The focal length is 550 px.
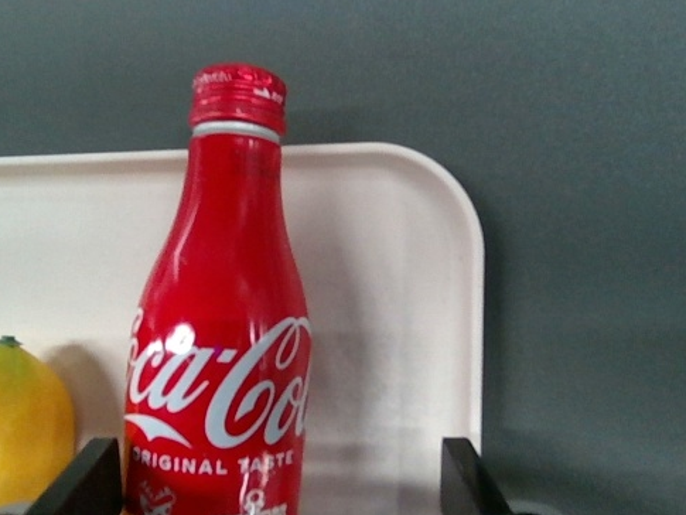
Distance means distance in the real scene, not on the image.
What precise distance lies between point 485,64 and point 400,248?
69 mm

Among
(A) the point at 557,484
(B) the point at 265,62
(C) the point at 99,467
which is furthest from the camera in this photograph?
(B) the point at 265,62

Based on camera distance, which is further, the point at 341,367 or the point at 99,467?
the point at 341,367

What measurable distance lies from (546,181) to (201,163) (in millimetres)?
110

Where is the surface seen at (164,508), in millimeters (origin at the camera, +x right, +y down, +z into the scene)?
(-44, 62, 131)

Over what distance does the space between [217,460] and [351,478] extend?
6.3 centimetres

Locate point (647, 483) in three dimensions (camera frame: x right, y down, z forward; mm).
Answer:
(91, 68, 167)

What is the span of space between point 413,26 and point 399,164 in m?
0.051

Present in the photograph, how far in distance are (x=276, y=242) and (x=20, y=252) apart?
0.413 feet

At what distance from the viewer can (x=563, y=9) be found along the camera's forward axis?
0.185 metres

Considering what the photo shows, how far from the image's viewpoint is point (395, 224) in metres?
0.186

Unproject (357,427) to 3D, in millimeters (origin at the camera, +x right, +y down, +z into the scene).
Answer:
(4, 56, 180)

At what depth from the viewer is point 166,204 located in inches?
7.89

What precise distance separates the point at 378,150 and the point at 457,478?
107 mm

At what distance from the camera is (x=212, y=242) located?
0.456 ft

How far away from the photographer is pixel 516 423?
17.4 centimetres

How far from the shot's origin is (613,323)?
0.567ft

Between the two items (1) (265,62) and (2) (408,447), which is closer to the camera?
(2) (408,447)

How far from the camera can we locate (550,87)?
0.184 meters

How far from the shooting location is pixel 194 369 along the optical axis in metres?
0.131

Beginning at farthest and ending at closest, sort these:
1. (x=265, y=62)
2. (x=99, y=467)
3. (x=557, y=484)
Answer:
(x=265, y=62) > (x=557, y=484) > (x=99, y=467)

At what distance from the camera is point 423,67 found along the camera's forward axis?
191mm

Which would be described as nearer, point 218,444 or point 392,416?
point 218,444
